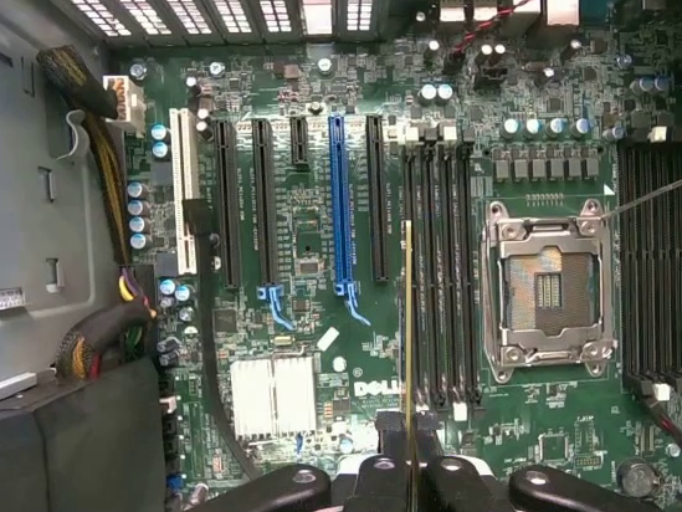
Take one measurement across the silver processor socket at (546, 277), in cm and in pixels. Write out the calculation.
Physical span ≈ 8.2 cm
Opposite edges: (544, 219), (551, 364)
Span in pixels = √((551 - 544)² + (364 - 219)²) = 145 px
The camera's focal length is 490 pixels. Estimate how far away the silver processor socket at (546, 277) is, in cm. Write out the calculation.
Depth = focal length · physical span / span in pixels = 490 · 8.2 / 145 = 27.7 cm
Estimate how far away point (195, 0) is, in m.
0.218
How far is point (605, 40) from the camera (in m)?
0.277
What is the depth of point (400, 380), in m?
0.277
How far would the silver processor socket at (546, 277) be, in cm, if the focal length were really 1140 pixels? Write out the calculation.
Depth = focal length · physical span / span in pixels = 1140 · 8.2 / 145 = 64.5 cm
